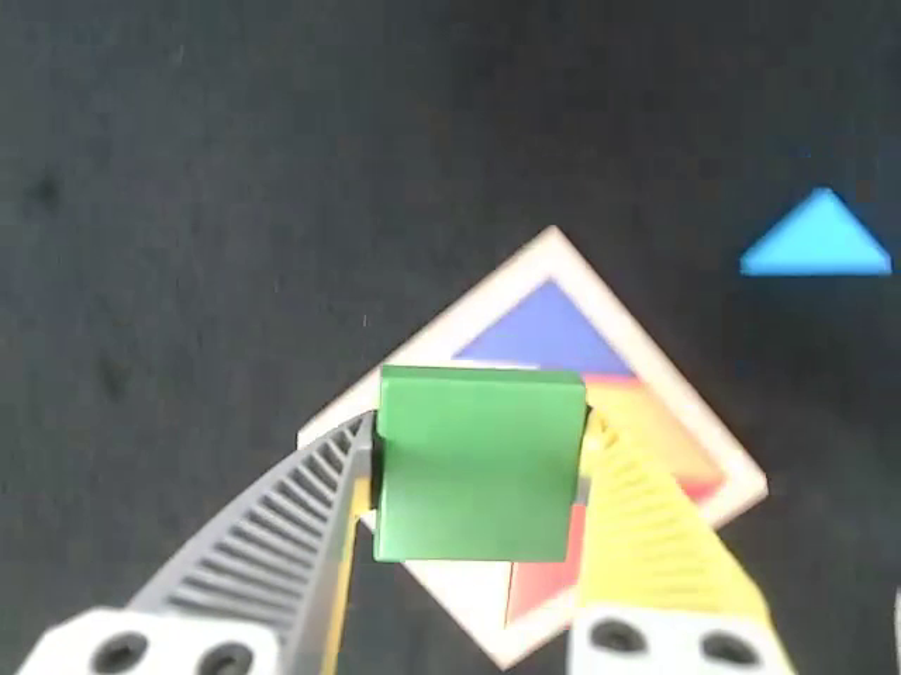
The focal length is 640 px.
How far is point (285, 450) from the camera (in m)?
0.239
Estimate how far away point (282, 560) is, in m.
0.086
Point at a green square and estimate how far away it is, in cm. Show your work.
Location: (480, 481)
Edges: (477, 559), (482, 368)
Span in pixels = √((482 - 477)² + (559 - 368)²) = 191 px
True span ≈ 3.8 cm
Depth = focal length · true span / span in pixels = 640 · 3.8 / 191 = 12.7 cm
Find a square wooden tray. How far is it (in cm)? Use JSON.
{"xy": [551, 242], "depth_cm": 21.6}
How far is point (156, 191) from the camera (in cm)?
22.3
